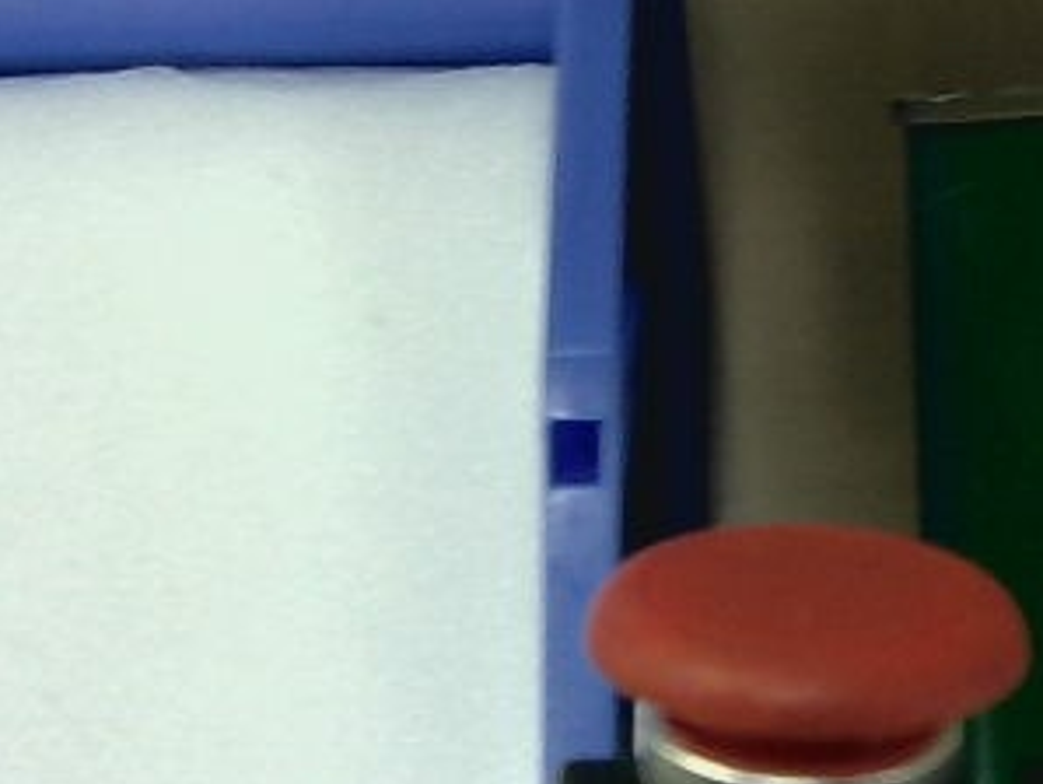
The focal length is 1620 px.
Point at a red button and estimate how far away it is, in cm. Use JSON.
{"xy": [796, 649], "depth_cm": 15.0}
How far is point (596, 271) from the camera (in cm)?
27.2
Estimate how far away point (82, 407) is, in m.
0.360
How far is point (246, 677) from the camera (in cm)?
37.0
